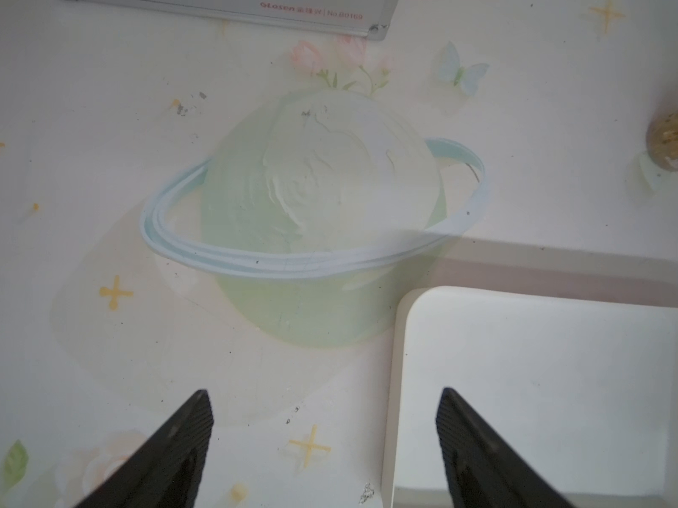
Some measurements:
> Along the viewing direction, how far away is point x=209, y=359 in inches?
approximately 8 in
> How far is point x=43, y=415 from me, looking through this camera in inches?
approximately 8 in
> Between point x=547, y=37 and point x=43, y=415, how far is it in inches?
approximately 19 in
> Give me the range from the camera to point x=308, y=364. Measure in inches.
approximately 9 in
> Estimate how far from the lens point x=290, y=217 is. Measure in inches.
approximately 9 in
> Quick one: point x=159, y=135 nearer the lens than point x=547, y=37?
yes
